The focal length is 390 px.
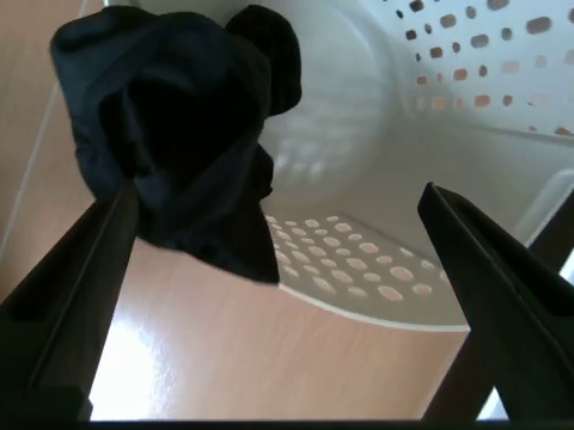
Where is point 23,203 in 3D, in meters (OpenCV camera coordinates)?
(-0.376, -0.016, 0.524)

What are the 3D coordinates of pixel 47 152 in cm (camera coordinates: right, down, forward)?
(-33.6, -8.8, 51.9)

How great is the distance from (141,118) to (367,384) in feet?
2.231

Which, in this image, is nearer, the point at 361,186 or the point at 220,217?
the point at 220,217

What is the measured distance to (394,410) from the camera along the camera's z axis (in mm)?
772

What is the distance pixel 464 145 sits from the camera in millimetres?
490

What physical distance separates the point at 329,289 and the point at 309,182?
27.9 centimetres

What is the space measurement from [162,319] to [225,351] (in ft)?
0.401

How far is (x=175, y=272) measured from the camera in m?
0.602

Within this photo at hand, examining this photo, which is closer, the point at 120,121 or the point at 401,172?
the point at 120,121

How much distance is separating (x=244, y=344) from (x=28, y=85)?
0.510 m

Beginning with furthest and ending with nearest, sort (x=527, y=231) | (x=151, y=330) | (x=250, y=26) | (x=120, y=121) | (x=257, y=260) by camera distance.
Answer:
(x=151, y=330) > (x=250, y=26) > (x=527, y=231) > (x=257, y=260) > (x=120, y=121)

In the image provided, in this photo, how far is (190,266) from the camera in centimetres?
60.4

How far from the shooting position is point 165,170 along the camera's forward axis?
9.19 inches

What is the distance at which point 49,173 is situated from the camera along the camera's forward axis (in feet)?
1.723

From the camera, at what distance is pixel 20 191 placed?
0.520 meters

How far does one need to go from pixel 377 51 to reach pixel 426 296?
384 mm

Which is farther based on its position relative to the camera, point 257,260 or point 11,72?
point 11,72

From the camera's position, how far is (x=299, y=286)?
0.981 feet

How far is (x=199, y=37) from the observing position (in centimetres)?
23.1

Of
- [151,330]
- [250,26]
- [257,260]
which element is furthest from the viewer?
[151,330]

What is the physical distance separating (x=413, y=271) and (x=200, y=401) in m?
0.470

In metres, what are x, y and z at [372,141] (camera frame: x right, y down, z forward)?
(0.123, -0.107, 0.584)
